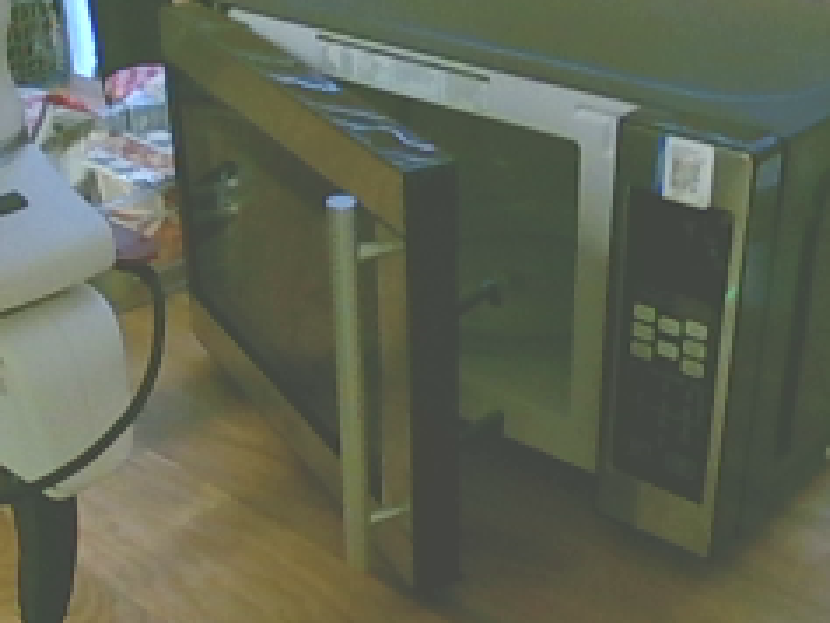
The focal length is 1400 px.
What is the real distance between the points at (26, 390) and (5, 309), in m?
0.030
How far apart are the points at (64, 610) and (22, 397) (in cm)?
14.6
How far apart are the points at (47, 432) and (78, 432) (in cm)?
1.3
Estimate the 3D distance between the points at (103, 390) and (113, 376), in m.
0.007
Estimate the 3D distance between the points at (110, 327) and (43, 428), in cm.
4.5
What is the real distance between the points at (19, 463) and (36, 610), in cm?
9.3
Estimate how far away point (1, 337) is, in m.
0.501
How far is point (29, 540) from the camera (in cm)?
58.0
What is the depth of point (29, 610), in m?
0.604
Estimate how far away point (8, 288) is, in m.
0.495
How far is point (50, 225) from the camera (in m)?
0.515
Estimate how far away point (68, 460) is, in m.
0.525
